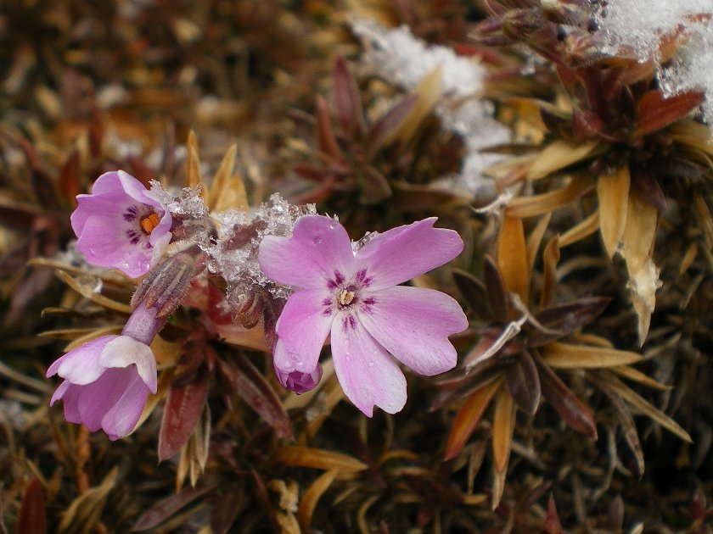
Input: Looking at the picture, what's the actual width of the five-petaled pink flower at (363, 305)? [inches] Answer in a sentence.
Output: The physical width of the five-petaled pink flower at (363, 305) comes out to 0.7 in.
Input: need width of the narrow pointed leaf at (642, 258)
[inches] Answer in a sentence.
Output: Measured across, the narrow pointed leaf at (642, 258) comes to 0.1 in.
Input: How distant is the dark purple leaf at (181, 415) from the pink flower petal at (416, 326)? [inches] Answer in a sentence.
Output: The 3D distance between the pink flower petal at (416, 326) and the dark purple leaf at (181, 415) comes to 0.9 in.
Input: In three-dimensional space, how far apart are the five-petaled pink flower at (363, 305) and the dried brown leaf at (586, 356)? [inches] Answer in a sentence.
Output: The 3D distance between the five-petaled pink flower at (363, 305) and the dried brown leaf at (586, 356) comes to 0.9 in.
